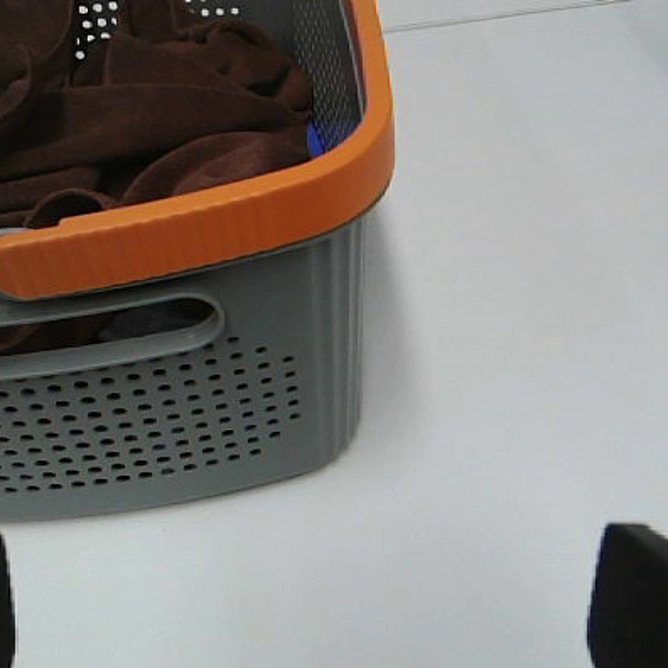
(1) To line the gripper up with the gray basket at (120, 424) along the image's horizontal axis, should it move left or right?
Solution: left
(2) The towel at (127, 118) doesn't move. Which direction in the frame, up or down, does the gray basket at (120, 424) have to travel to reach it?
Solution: up
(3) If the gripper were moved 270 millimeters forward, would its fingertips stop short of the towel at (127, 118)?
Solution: yes
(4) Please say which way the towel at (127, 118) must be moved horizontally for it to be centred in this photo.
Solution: right
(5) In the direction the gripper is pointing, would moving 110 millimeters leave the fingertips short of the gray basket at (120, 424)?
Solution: yes
